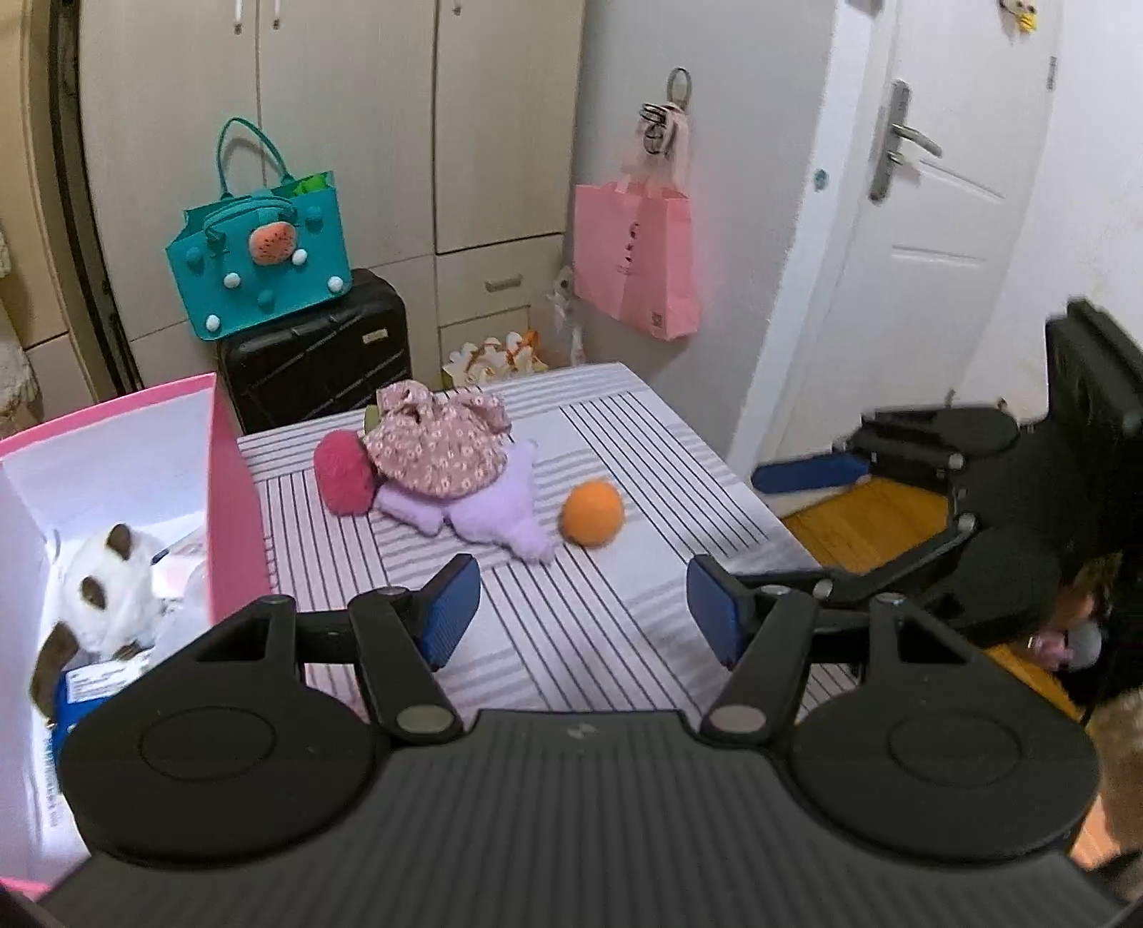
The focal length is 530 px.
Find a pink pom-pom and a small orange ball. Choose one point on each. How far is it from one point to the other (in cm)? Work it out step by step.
Pink pom-pom: pixel (343, 468), depth: about 31.9 cm
Small orange ball: pixel (593, 517), depth: about 33.1 cm
Gap in the image plane: about 16.3 cm
Depth gap = 33.1 - 31.9 = 1.2 cm
Straight-line distance = sqrt(gap in the image plane^2 + depth gap^2) = sqrt(16.3^2 + 1.2^2) = 16.3 cm
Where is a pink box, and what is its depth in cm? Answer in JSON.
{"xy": [156, 462], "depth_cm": 27.7}
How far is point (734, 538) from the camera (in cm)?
36.2
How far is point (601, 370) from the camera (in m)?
0.52
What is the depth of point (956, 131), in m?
0.70
